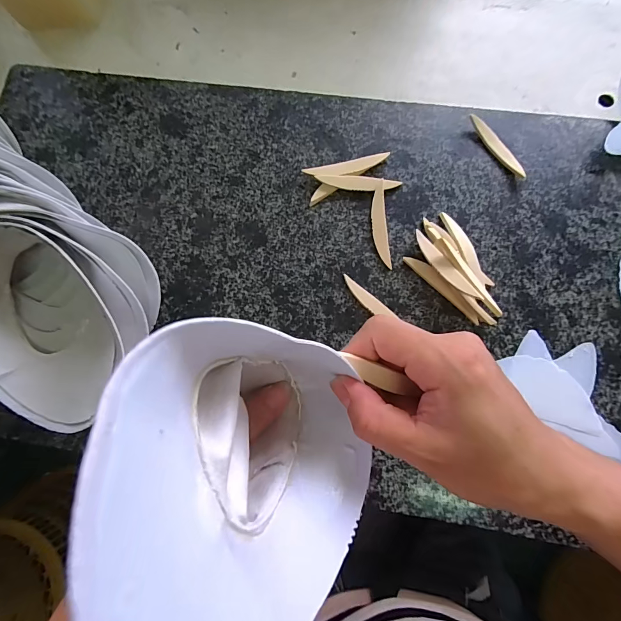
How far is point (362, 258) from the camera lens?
0.333 meters

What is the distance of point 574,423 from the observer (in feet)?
0.951

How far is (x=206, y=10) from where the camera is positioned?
1.392ft

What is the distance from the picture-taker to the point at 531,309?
31.5 centimetres

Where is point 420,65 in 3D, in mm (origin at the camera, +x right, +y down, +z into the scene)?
(124, -275, 400)

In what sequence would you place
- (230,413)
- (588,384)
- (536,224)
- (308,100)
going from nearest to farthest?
(230,413) → (588,384) → (536,224) → (308,100)

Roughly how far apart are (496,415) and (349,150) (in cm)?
29.0

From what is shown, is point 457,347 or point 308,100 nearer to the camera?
point 457,347

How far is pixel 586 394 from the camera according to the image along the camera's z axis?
0.969 feet

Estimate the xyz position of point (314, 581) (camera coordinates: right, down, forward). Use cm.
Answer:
(0.2, 11.6, 15.2)

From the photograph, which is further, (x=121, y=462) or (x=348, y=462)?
(x=348, y=462)

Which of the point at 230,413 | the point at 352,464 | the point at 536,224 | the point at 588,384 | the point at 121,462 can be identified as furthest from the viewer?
the point at 536,224

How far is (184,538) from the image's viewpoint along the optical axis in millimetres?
105

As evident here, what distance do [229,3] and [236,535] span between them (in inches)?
21.33

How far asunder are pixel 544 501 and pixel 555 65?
0.446 meters

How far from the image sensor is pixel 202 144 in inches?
14.43

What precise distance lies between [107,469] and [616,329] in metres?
0.382

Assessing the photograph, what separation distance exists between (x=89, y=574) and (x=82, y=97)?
46.6cm

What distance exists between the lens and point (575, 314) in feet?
1.021

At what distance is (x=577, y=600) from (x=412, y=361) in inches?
33.34

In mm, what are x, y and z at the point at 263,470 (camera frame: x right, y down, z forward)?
(-25, 87, 193)

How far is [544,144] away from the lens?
0.346 m
